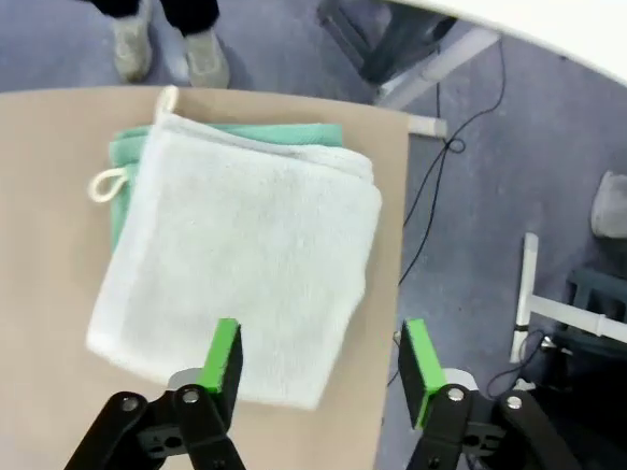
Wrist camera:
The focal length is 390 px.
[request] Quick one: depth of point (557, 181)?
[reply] 134 cm
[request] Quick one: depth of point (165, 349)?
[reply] 23 cm
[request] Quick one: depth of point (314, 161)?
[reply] 25 cm
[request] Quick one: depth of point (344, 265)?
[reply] 24 cm
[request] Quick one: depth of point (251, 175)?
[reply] 24 cm
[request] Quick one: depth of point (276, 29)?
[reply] 116 cm
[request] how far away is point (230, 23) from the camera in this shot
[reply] 114 cm
